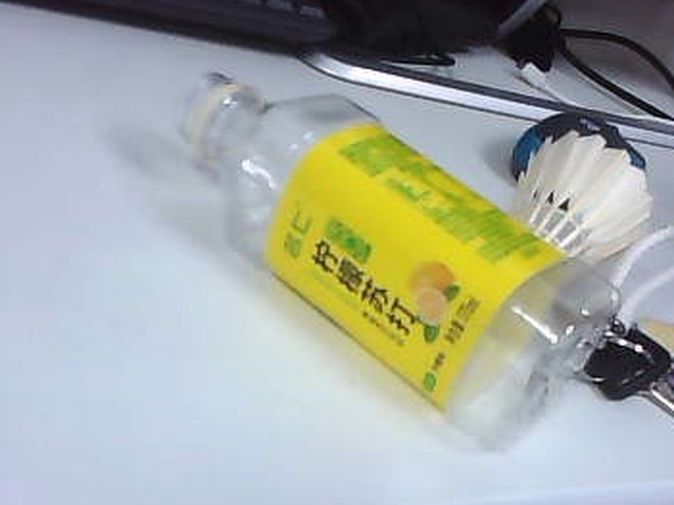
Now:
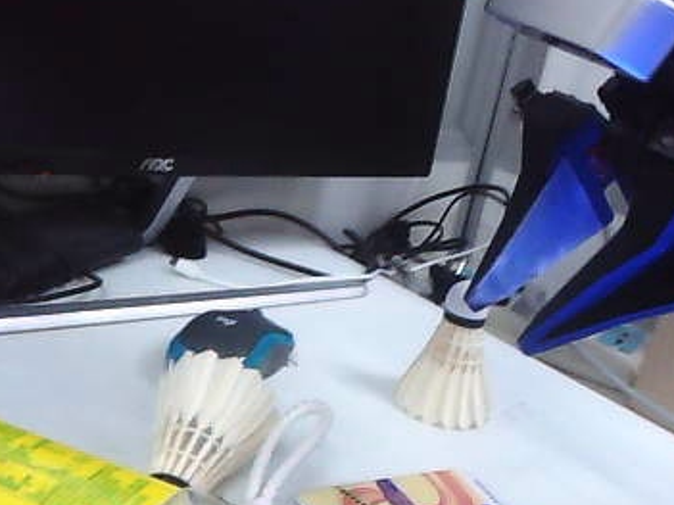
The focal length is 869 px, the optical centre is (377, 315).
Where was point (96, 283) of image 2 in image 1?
[450, 62]
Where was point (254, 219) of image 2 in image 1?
[606, 46]
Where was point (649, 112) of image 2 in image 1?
out of view
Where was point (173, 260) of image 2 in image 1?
[520, 64]
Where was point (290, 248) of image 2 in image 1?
[638, 87]
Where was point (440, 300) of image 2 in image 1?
out of view
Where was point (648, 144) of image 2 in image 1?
out of view
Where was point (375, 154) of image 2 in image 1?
out of view
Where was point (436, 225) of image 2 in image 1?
out of view
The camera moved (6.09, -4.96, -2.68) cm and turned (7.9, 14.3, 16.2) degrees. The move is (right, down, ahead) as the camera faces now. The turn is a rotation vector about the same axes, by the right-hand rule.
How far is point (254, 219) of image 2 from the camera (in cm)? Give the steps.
Same point in image 1: (606, 46)
Lens distortion: small
Without the rotation = (606, 46) rotated by (-7.9, -14.3, -16.2) degrees = (320, 156)
Parallax in x = 320 - 254 = 66 px
Pixels from centre = 320 - 377 = -57 px
Depth = (focal length * move right - pixels from centre * move ahead) / parallax = (869 * 6.09 - (-57) * (-2.68)) / 66 = (5292.21 - 152.76) / 66 = 5139.45 / 66 = 77.9 cm
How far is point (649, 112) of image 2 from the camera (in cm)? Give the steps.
Same point in image 1: out of view, so can't triangulate
Depth ≈ 32.4 cm
